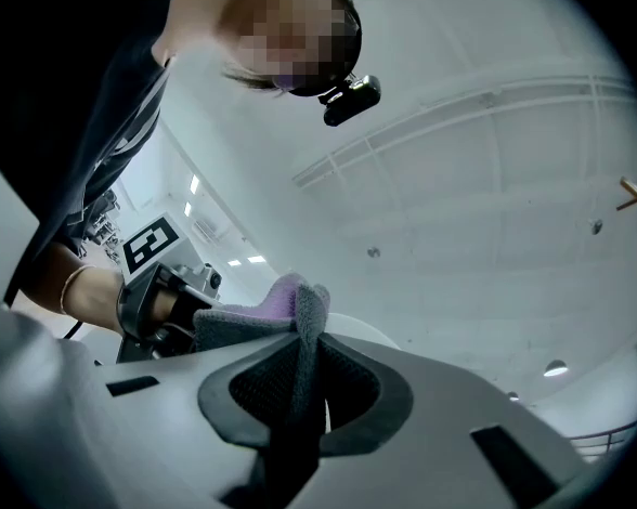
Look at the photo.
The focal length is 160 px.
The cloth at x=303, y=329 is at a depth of 0.10 m.
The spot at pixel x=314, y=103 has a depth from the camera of 1.66 m.
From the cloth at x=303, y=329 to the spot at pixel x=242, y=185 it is 2.50 m.
